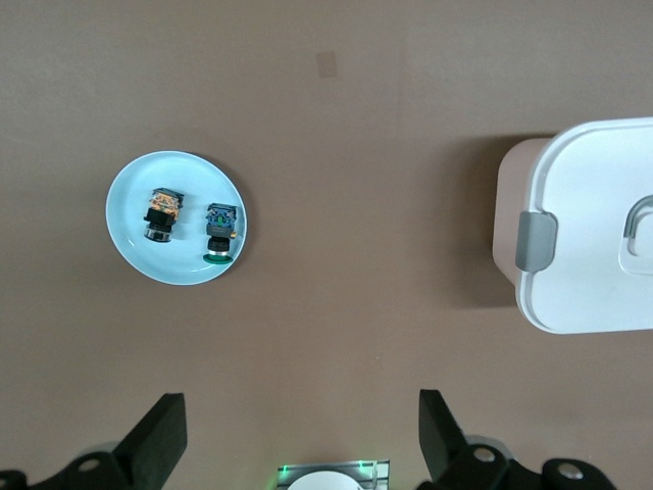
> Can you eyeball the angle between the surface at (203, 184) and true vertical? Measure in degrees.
87 deg
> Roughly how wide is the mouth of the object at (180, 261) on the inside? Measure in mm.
173 mm
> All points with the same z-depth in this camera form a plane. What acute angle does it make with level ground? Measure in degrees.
18 deg
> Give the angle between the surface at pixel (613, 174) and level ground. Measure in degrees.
3 deg
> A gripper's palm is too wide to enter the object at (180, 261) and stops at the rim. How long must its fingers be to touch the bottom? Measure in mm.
14 mm
